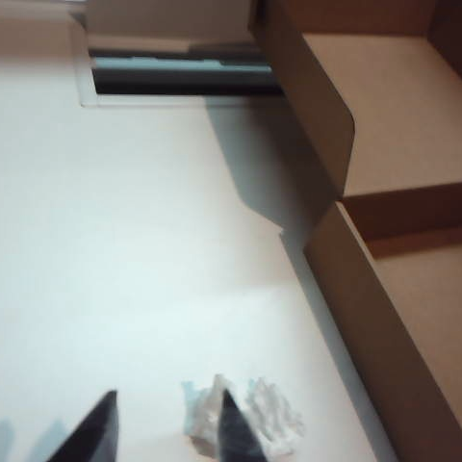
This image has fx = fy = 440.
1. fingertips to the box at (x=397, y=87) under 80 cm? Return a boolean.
true
